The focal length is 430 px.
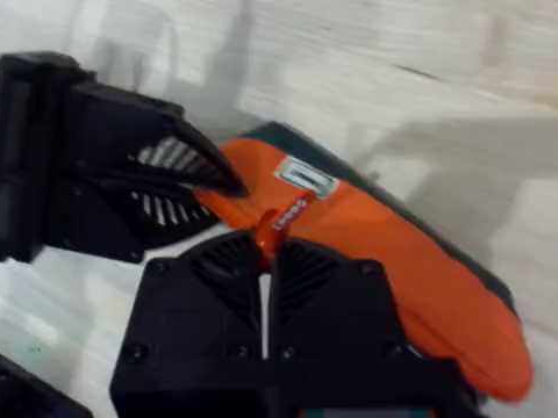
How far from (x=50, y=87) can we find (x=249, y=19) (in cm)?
18.4

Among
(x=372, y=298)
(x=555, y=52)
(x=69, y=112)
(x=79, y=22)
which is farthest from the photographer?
(x=79, y=22)

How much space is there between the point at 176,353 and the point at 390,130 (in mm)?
233

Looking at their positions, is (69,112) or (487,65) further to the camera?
(487,65)

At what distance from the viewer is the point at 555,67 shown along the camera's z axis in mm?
270

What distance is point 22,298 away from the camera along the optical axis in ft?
1.348

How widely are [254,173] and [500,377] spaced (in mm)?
172

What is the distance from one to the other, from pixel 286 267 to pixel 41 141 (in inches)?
4.79

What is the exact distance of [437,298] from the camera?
0.227 metres

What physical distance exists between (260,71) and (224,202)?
13.3 centimetres

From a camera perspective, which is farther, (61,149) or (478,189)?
(478,189)

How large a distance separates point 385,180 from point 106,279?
0.846 ft

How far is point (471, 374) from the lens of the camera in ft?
0.702

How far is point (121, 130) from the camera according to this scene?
0.631ft

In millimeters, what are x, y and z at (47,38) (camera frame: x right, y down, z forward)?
(-210, -154, 374)

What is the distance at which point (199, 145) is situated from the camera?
21.5cm

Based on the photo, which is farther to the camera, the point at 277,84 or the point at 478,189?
the point at 277,84

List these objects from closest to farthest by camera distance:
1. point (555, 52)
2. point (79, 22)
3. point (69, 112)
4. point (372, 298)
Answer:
1. point (372, 298)
2. point (69, 112)
3. point (555, 52)
4. point (79, 22)

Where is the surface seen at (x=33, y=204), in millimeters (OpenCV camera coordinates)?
(-115, -2, 193)

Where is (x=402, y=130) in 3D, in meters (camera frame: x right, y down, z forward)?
(0.085, -0.054, 0.298)

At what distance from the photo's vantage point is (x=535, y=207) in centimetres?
28.1

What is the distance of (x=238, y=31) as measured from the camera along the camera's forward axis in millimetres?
324

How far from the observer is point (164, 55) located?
0.343m
